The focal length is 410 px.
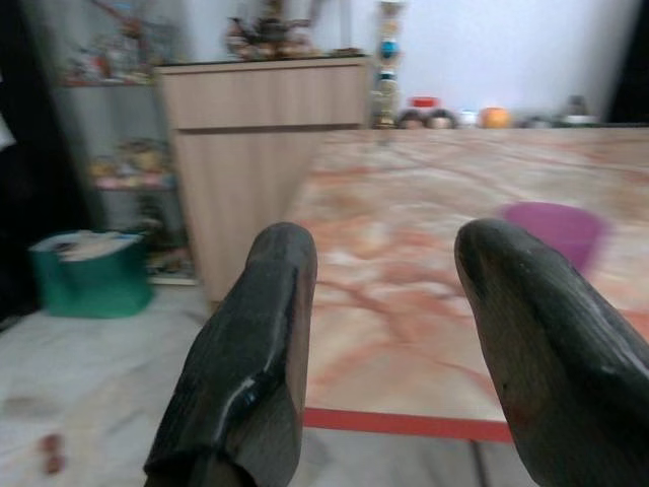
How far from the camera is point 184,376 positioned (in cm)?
6.2

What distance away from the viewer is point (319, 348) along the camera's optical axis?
284 mm

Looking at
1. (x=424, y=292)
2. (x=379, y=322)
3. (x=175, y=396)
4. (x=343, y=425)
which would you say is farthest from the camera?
(x=424, y=292)

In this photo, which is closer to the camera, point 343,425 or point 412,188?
point 343,425

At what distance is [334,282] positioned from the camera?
36.3 centimetres

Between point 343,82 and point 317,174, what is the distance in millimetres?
475

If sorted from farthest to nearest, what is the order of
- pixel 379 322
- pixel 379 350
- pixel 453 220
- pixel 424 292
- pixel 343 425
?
pixel 453 220
pixel 424 292
pixel 379 322
pixel 379 350
pixel 343 425

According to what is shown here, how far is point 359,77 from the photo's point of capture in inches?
41.62

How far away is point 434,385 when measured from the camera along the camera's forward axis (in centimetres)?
25.1

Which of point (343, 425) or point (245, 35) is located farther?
point (245, 35)

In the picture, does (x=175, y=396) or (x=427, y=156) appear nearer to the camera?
(x=175, y=396)

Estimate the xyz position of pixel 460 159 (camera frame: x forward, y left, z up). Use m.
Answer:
(0.778, -0.262, 0.152)

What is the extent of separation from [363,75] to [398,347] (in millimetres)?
921

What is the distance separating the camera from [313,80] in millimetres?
1076

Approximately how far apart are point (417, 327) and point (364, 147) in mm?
618

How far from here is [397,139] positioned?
914 mm

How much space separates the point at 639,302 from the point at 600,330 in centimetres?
34.6

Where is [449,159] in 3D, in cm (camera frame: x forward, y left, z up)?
(77.1, -23.8, 15.0)

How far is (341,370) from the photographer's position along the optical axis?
264mm

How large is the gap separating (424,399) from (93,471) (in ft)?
3.480

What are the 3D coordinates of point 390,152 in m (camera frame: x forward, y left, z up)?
(0.832, -0.137, 0.177)

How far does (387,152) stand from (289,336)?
2.641ft

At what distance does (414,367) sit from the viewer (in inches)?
10.41
